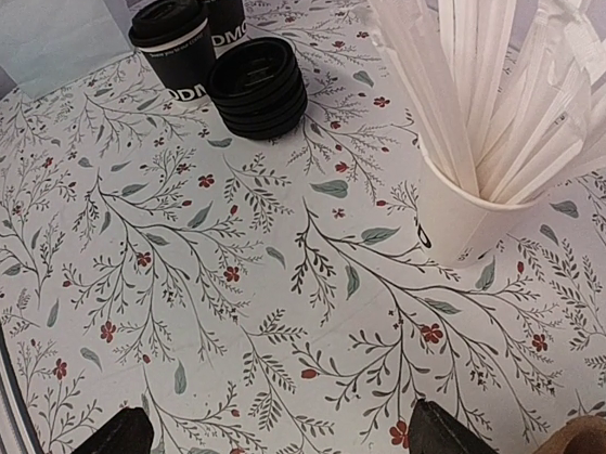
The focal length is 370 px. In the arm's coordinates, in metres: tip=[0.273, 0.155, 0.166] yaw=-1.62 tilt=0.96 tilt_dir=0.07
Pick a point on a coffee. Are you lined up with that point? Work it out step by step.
Coffee: at (170, 33)
Where the gripper would land if it went straight down: (316, 426)
Offset right in the picture ≈ -0.106 m
Offset up in the picture ≈ 0.327 m
Picture right, in the arm's axes = (cos(yaw), sin(yaw)) = (cos(-1.62), sin(-1.62)) = (-0.049, -0.999)
Picture up, in the arm's axes = (-sin(yaw), cos(yaw)) = (0.999, -0.049)
Move = offset right × picture right + offset up × picture up = -0.106 × (-0.049, -0.999) + 0.327 × (0.999, -0.049) = (0.332, 0.090) m
Target = tip + move = (0.273, 0.155) + (0.332, 0.090) = (0.605, 0.245) m
Length of the move = √(0.332² + 0.090²) = 0.344 m
Lined up (within 0.02 m)? 0.344 ≥ 0.02, so no
